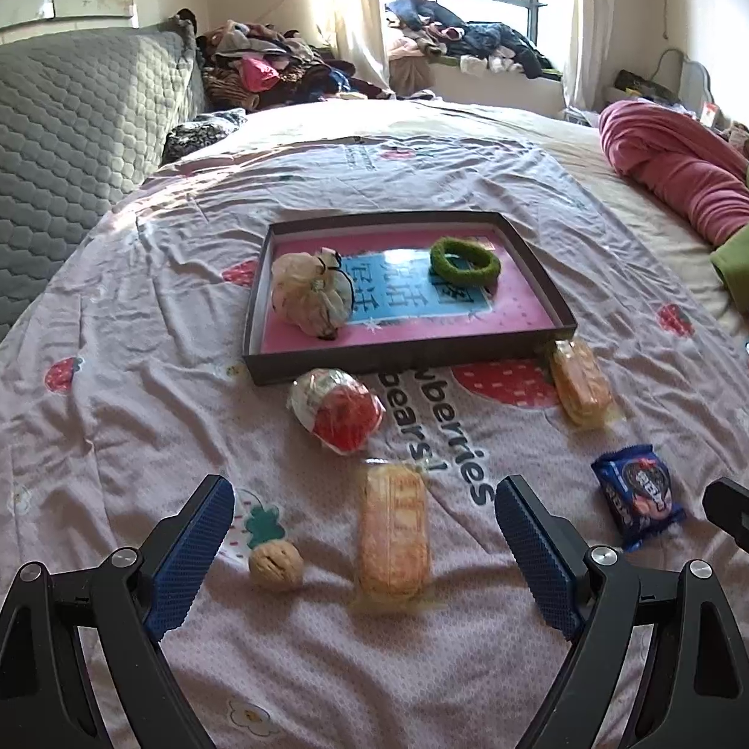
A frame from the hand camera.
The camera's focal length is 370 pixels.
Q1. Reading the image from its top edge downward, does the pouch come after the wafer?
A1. No

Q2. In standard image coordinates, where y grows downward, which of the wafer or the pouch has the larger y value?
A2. The wafer

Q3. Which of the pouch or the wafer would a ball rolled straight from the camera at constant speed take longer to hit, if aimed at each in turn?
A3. The pouch

